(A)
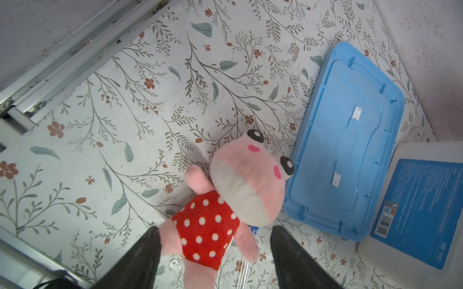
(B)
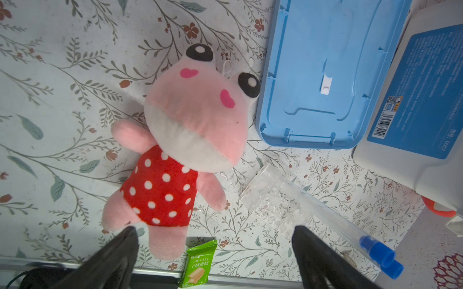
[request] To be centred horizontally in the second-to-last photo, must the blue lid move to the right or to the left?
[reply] Left
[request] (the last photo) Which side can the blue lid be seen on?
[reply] Right
